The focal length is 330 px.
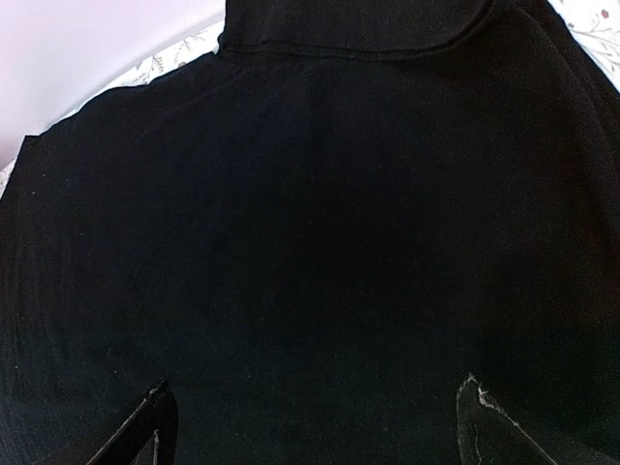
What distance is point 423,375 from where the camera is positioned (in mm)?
117

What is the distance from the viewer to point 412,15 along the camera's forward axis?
0.145m

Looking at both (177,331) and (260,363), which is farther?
(177,331)

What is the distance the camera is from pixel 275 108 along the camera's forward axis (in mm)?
172

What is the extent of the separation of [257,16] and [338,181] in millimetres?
134

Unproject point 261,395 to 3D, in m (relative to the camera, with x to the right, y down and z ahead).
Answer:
(-0.024, 0.077, 0.141)

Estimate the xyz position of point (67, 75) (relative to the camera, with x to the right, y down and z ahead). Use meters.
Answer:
(-0.282, -0.180, 0.279)

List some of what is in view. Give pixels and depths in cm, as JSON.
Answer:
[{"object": "black cloth", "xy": [310, 194], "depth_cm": 15.3}]

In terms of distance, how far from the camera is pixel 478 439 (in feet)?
0.251

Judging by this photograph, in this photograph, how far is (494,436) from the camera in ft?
0.222

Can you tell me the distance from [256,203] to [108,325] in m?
0.140

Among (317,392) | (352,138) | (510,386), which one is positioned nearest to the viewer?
(510,386)

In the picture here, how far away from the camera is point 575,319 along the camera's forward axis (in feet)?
0.323

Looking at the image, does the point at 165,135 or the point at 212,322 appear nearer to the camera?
the point at 212,322

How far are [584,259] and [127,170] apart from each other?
0.910 ft

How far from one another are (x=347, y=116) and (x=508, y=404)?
0.450 ft

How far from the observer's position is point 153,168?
0.666 feet

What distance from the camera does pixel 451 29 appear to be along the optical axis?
0.137m
